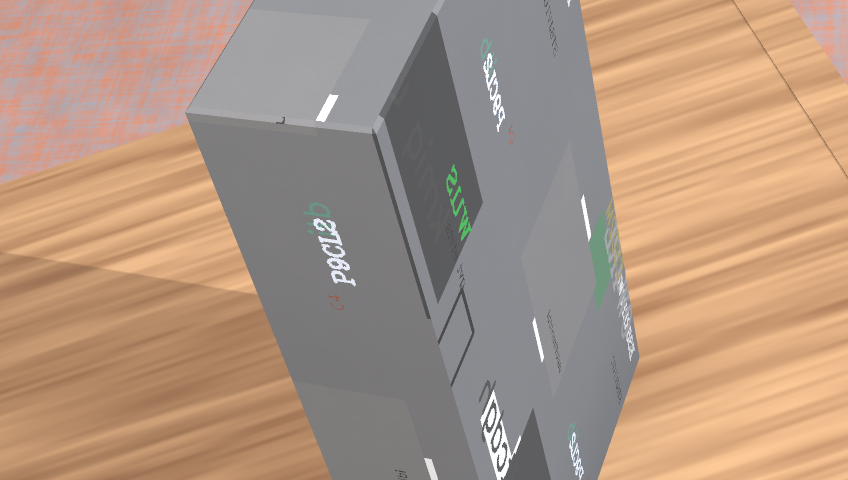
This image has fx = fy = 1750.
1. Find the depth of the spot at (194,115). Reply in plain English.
About 300 mm from the camera.
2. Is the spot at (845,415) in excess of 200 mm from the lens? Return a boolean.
True
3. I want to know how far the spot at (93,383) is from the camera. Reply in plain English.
That's 501 mm.
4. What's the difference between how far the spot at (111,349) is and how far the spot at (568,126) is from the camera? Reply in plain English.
Around 125 mm, I think.
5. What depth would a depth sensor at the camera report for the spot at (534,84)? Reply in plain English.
Approximately 358 mm.
